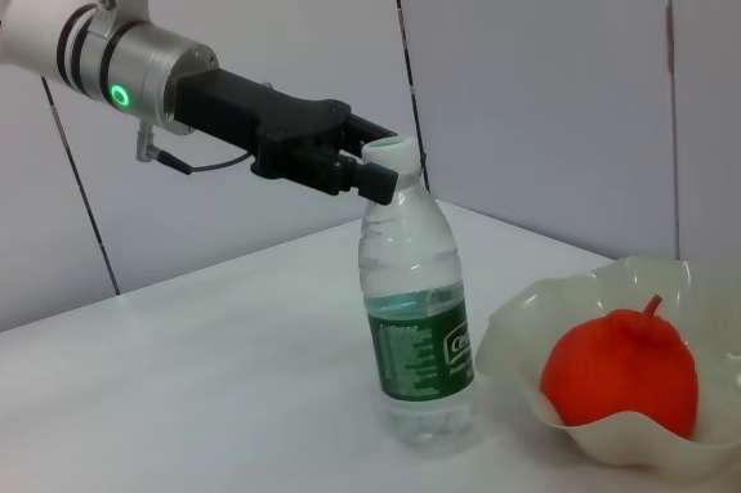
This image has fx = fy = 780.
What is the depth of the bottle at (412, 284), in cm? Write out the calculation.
Physical size ≈ 18.7 cm
Opposite edges: (394, 138), (432, 445)
Size in the image = √((432 − 394)² + (445 − 138)²) = 309 px
Distance = focal length × physical size / size in the image = 780 × 18.7 / 309 = 47.2 cm
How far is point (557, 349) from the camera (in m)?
0.456
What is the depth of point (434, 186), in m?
0.978
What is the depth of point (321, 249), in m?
0.895
